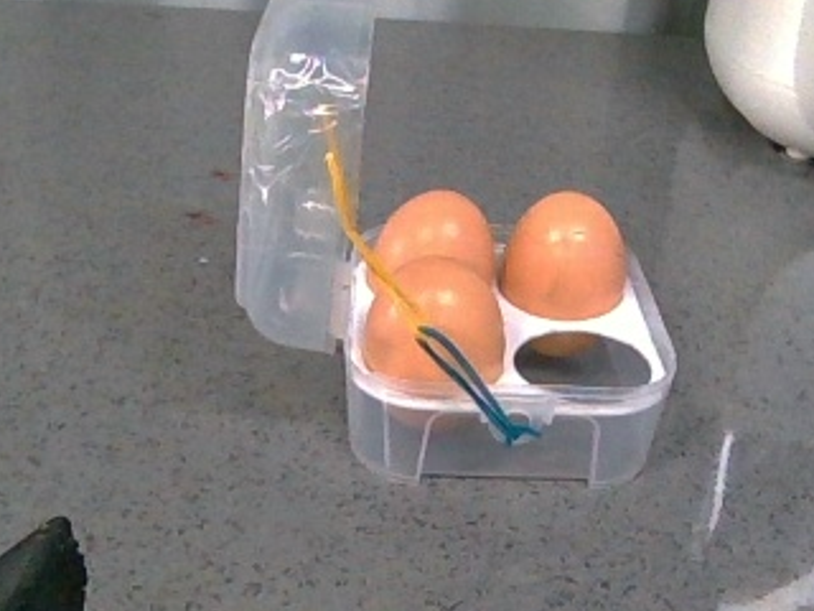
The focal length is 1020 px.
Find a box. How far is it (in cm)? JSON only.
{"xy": [591, 406], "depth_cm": 28.9}
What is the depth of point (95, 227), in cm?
43.6
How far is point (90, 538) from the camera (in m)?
0.279
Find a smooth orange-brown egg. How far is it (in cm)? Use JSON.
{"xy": [568, 253], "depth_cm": 32.2}
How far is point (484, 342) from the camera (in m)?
0.288
